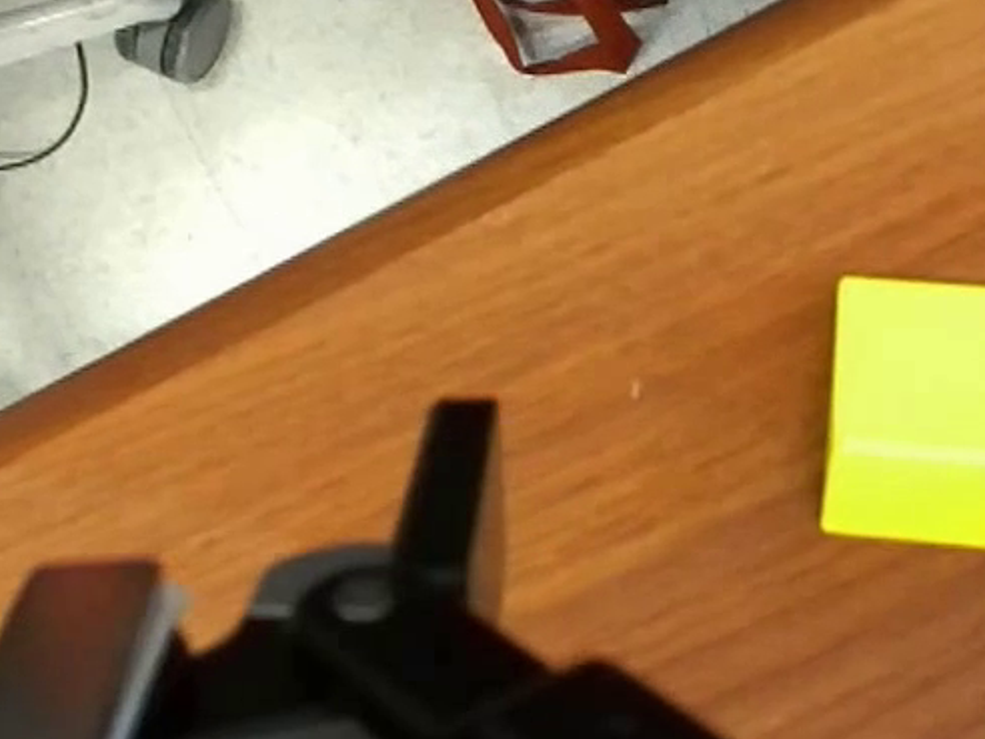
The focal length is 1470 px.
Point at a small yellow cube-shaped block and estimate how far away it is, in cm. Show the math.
Location: (939, 343)
Endpoints: (927, 544), (946, 284)
Span in pixels = √((946 − 927)² + (544 − 284)²) = 261 px
Real span ≈ 3.9 cm
Distance = focal length × real span / span in pixels = 1470 × 3.9 / 261 = 22.0 cm
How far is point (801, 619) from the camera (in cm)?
23.3
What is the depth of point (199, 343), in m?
0.241
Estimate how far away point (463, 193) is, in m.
0.233
